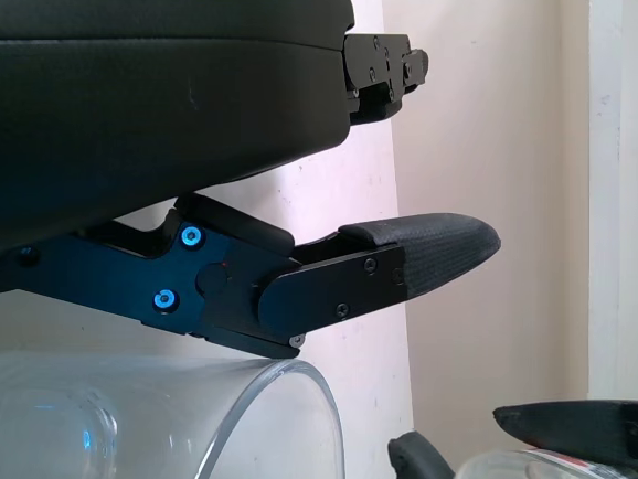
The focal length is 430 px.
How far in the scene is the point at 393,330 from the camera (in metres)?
0.45

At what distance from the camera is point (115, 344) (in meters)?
0.12

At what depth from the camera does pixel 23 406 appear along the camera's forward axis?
4.06 inches

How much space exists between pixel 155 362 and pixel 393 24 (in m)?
0.43

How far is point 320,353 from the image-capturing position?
26.1cm

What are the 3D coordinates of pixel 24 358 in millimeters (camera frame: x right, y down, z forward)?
(-72, 29, 103)

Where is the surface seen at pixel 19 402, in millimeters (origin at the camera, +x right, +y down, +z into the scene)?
(-72, 39, 103)

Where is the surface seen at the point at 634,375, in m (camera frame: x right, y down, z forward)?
(0.334, 0.144, 0.464)

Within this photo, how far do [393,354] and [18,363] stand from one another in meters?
0.39

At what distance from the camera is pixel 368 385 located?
0.36m

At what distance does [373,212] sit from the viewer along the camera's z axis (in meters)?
0.39

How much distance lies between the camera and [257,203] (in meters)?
0.20

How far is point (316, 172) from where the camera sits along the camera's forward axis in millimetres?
265

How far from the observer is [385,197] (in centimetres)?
43.0

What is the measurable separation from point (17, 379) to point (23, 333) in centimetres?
1.1
